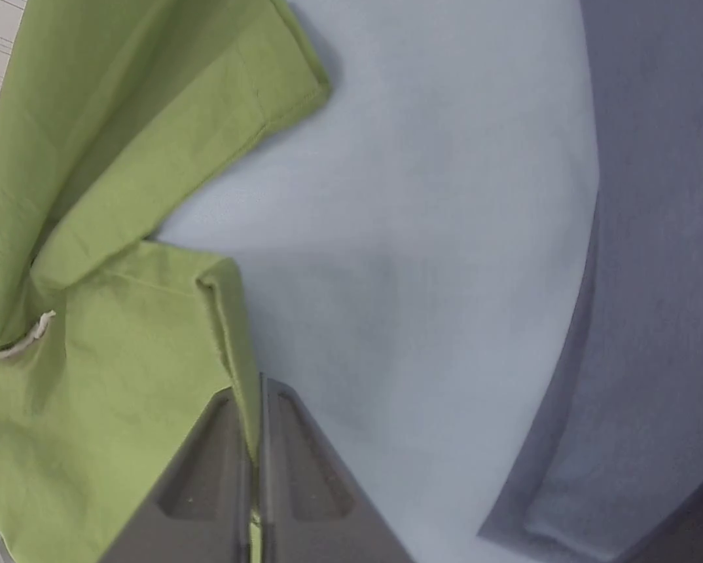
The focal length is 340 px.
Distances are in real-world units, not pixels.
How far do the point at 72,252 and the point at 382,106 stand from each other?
0.590 ft

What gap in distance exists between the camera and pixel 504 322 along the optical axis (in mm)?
82

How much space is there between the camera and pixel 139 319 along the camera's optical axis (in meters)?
0.139

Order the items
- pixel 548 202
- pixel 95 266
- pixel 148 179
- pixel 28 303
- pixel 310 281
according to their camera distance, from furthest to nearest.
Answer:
pixel 28 303, pixel 95 266, pixel 148 179, pixel 310 281, pixel 548 202

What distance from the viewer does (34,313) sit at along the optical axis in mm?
185

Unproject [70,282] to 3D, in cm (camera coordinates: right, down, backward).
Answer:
(-16.9, 0.8, -16.2)

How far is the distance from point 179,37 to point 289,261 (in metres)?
0.142

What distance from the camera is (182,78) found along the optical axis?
0.439 ft

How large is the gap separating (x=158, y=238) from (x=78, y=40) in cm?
10.6

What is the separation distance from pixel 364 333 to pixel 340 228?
31mm

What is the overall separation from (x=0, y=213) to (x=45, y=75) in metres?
0.095

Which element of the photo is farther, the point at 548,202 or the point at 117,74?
the point at 117,74

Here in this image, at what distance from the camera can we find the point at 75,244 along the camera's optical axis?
146mm

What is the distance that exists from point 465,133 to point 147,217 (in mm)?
134

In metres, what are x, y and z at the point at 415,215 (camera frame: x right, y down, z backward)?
(0.018, -0.017, -0.093)

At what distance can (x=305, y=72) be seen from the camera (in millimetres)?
104

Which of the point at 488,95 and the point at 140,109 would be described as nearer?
the point at 488,95

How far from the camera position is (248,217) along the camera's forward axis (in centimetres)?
11.9

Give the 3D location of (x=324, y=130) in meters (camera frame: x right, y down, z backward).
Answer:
(-0.007, -0.050, -0.106)

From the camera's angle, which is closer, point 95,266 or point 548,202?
point 548,202

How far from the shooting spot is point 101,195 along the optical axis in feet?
0.443

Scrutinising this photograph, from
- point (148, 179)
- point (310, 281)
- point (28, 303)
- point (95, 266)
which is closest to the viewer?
point (310, 281)

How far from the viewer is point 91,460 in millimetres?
154
